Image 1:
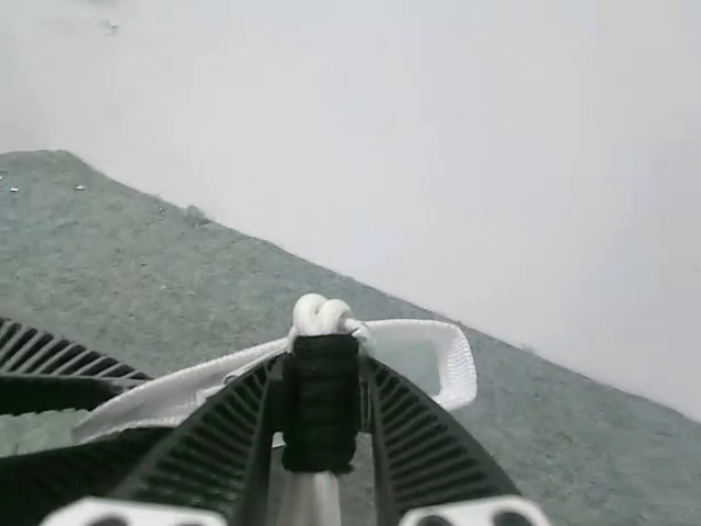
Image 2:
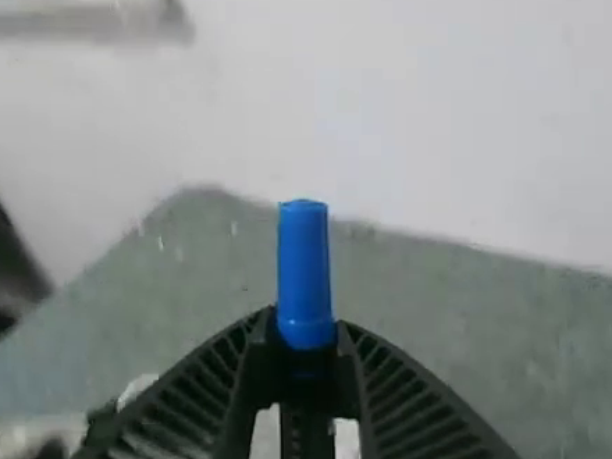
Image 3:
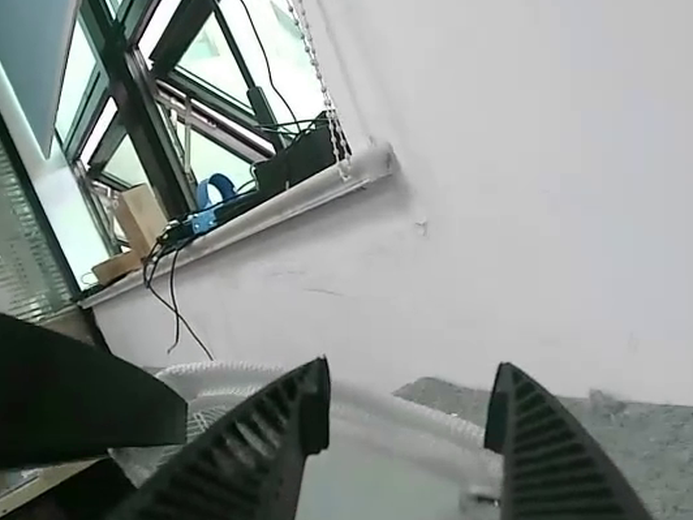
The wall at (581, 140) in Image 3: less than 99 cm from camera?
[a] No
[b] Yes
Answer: [b]
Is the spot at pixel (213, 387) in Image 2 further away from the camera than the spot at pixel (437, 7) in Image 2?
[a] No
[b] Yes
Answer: [a]
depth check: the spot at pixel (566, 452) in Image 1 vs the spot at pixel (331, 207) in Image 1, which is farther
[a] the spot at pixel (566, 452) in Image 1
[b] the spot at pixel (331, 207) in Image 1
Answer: [b]
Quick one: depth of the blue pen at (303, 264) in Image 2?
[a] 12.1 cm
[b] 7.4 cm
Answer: [a]
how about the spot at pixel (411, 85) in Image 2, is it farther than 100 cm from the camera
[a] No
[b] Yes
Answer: [a]
